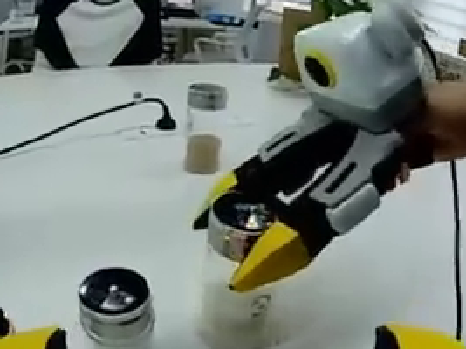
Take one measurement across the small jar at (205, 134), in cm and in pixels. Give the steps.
Actual size: about 12.7 cm
Edge pixels: (203, 174), (208, 85)
Apparent size = sqrt((208 - 203)^2 + (174 - 85)^2) = 89 px
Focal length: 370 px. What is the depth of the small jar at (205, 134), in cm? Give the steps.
Depth = focal length * actual size / apparent size = 370 * 12.7 / 89 = 52.8 cm
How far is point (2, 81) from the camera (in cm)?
91.1
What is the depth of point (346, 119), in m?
0.23
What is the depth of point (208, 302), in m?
0.25
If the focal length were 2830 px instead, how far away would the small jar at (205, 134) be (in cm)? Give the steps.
Depth = focal length * actual size / apparent size = 2830 * 12.7 / 89 = 403.8 cm
